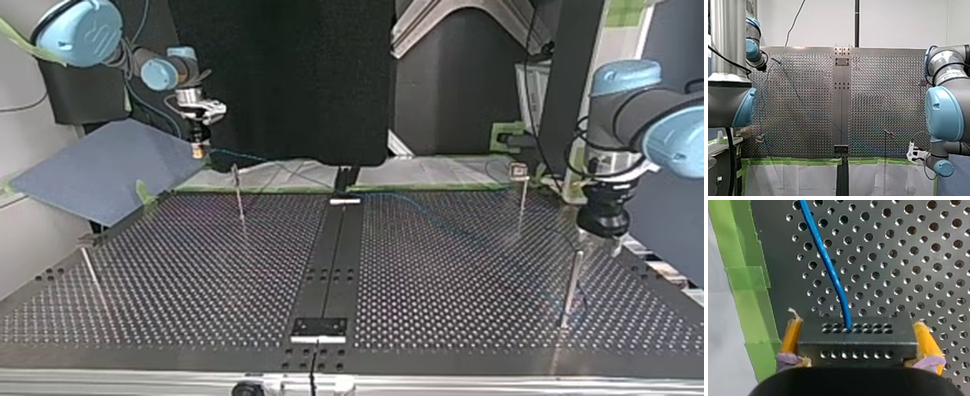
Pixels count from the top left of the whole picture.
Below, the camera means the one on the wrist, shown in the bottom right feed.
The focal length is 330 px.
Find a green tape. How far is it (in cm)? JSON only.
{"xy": [737, 252], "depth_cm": 32.2}
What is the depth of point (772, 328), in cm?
35.5
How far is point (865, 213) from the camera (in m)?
0.305
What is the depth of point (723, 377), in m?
0.390
